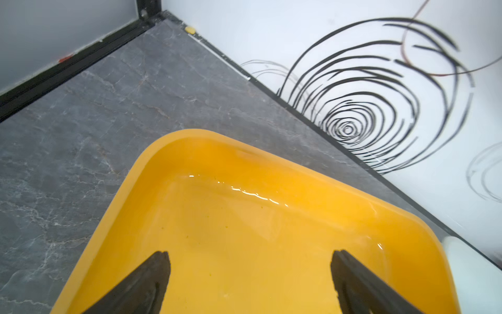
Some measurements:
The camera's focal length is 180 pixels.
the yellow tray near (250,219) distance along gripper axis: 9 centimetres
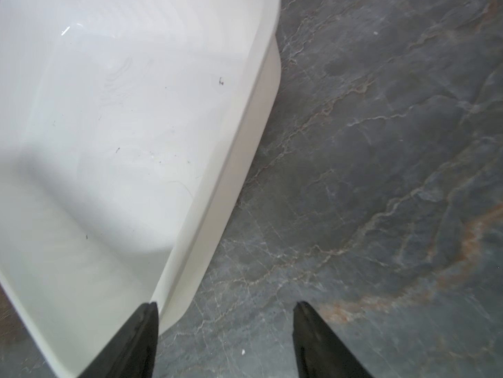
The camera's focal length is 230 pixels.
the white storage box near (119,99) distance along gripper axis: 19 centimetres
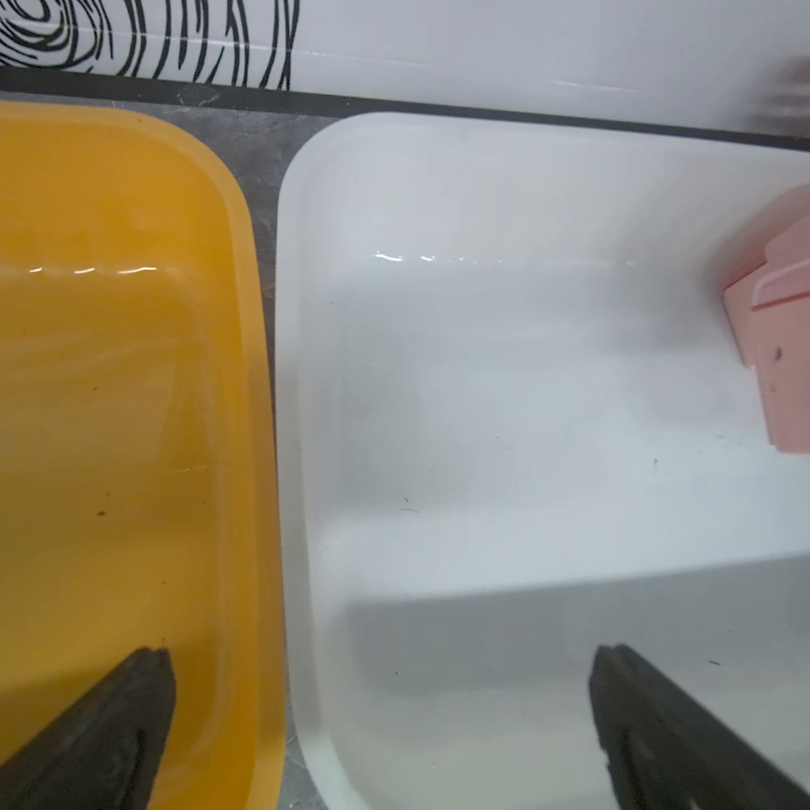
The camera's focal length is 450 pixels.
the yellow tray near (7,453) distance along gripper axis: 10 centimetres
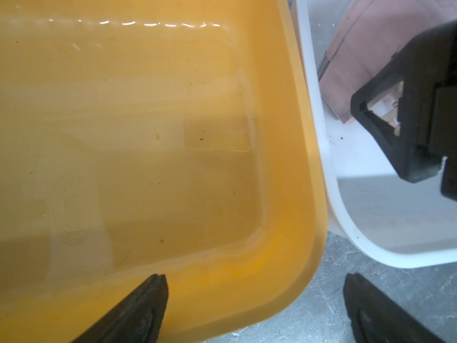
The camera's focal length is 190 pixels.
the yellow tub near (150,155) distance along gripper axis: 9 centimetres
